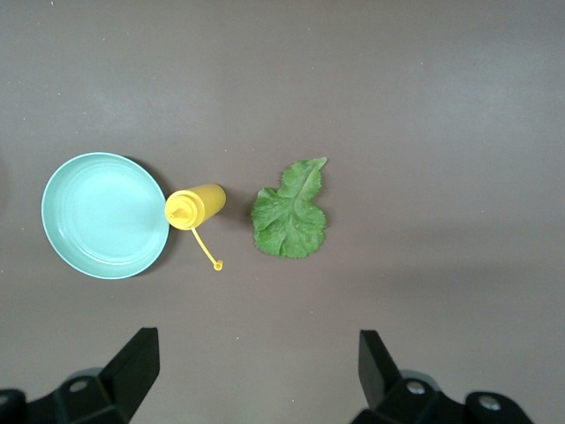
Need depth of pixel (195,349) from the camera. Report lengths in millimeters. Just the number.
586

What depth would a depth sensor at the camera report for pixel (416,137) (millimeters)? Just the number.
514

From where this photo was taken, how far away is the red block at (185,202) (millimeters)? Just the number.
not in frame

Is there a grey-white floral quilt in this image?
no

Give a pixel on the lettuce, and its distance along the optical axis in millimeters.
(290,212), 530 mm

